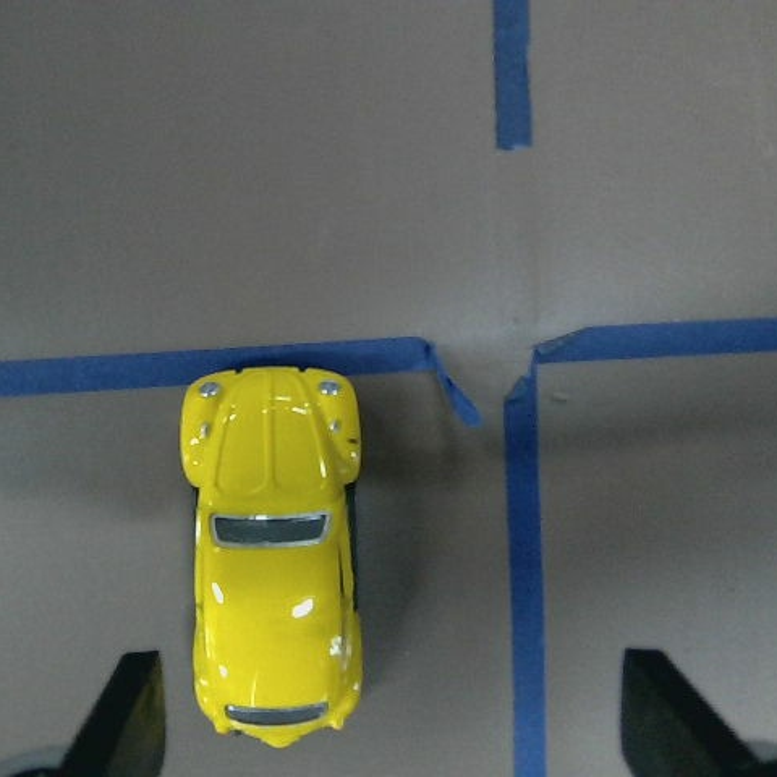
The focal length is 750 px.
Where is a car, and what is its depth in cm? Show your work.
Position in the image: (271, 436)
Opposite edges: (269, 368), (272, 745)
Span in pixels = √((272 - 269)² + (745 - 368)²) = 377 px
True span ≈ 10.7 cm
Distance from the camera = focal length × true span / span in pixels = 750 × 10.7 / 377 = 21.3 cm
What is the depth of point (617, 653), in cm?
23.5
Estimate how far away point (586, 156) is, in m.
0.215
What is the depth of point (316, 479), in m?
0.196
